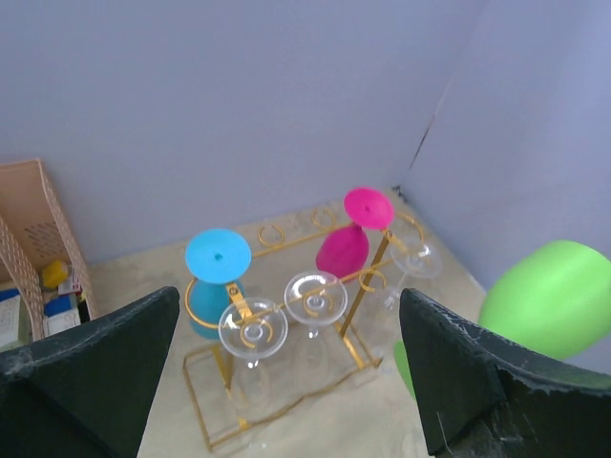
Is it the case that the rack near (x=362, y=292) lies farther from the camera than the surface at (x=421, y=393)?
Yes.
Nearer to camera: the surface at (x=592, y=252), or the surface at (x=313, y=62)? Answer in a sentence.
Depth-wise, of the surface at (x=592, y=252) and the surface at (x=313, y=62), the nearer is the surface at (x=592, y=252).
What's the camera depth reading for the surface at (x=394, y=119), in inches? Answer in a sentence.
The surface at (x=394, y=119) appears at a camera distance of 36 inches.
